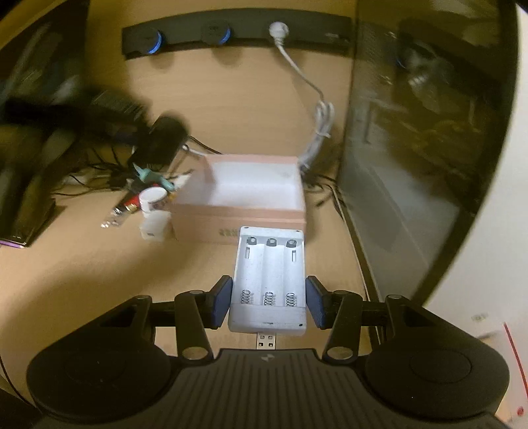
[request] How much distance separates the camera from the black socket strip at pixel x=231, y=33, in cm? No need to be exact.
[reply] Maybe 37 cm.
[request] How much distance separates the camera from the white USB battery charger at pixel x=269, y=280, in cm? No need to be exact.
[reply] Maybe 13 cm.
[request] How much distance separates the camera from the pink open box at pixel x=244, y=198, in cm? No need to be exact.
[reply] Maybe 47 cm.
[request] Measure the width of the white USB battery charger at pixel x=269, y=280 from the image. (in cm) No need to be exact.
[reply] 4 cm
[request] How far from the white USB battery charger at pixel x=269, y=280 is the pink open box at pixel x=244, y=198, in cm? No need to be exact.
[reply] Around 36 cm, point to point.
